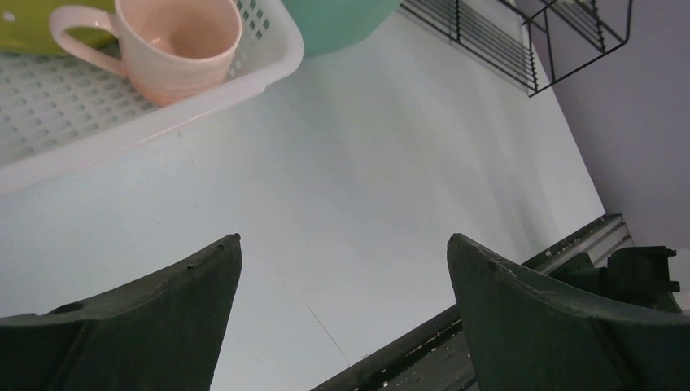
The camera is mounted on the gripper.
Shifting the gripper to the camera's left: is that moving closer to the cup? yes
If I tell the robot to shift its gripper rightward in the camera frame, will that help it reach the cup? no
